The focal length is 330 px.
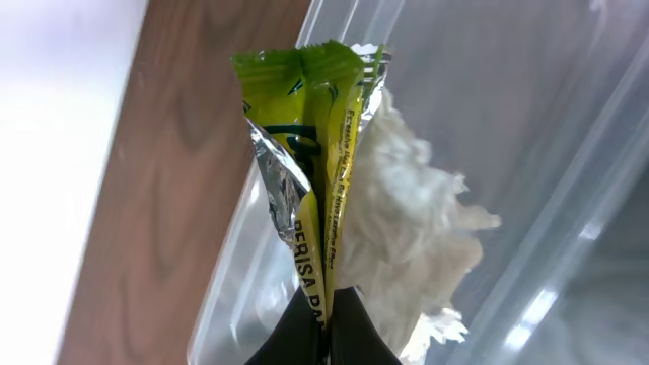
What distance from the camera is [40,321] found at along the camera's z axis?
1.110 ft

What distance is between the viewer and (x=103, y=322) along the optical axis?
35.9 cm

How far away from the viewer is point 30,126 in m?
0.25

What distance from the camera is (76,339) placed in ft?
1.24

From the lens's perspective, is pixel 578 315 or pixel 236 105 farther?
pixel 236 105

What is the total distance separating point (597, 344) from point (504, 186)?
112 millimetres

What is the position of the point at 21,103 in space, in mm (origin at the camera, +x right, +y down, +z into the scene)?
(-219, -56, 238)

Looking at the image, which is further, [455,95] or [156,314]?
[156,314]

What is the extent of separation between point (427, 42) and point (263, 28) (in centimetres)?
12.8

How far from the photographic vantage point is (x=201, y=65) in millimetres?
285

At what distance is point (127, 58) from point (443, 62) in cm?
26.6

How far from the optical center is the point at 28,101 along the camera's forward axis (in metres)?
0.24

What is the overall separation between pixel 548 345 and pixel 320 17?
0.899ft

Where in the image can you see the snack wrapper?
[309,152]

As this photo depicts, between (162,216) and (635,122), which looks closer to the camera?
(635,122)

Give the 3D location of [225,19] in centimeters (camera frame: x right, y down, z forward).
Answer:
(-8.0, -13.4, 27.3)

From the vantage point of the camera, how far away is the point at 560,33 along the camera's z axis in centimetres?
19.5

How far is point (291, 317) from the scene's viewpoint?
0.220 feet

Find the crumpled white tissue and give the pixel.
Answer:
(406, 233)
